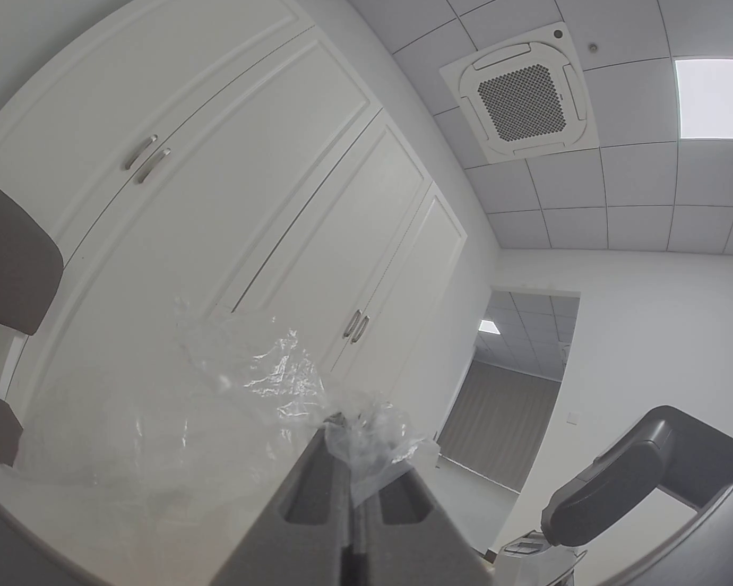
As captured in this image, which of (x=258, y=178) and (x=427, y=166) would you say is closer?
(x=258, y=178)

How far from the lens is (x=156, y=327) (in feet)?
1.794

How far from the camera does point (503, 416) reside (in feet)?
20.122

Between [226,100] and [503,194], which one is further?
[503,194]

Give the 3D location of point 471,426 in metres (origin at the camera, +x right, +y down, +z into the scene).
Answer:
(2.650, 3.357, 6.361)

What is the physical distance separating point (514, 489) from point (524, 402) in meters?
2.046

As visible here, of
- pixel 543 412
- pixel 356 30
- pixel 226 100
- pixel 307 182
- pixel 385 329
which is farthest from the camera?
pixel 543 412

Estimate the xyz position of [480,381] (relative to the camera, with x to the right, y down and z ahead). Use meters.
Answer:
(3.057, 2.390, 6.964)

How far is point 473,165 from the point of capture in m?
2.292

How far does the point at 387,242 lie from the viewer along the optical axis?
39.97 inches

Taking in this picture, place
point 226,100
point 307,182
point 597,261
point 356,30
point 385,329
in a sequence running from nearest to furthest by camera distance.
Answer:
point 226,100, point 307,182, point 385,329, point 356,30, point 597,261

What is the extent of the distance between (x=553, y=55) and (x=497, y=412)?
7124 mm

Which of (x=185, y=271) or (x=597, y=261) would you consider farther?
(x=597, y=261)

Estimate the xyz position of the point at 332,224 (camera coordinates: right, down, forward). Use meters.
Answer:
(-0.107, -0.215, 0.848)

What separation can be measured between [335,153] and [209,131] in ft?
1.298

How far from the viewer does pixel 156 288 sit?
54.0 cm

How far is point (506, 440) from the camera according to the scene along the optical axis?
578.3 centimetres

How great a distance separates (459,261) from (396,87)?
1545 mm

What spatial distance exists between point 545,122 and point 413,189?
53.30 inches

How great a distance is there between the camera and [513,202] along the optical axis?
2417 mm

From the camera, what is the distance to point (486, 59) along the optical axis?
4.360ft

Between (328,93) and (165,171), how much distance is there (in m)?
0.579

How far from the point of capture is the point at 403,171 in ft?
3.399
